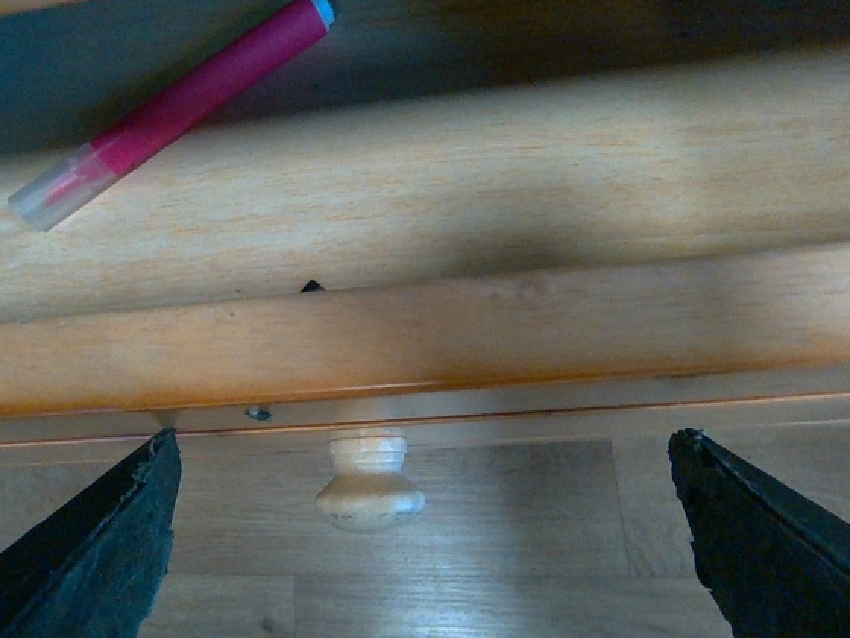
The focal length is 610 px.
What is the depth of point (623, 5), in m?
0.20
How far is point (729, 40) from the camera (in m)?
0.19
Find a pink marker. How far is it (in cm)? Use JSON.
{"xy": [173, 104], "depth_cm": 20.9}
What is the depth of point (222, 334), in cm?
9.0
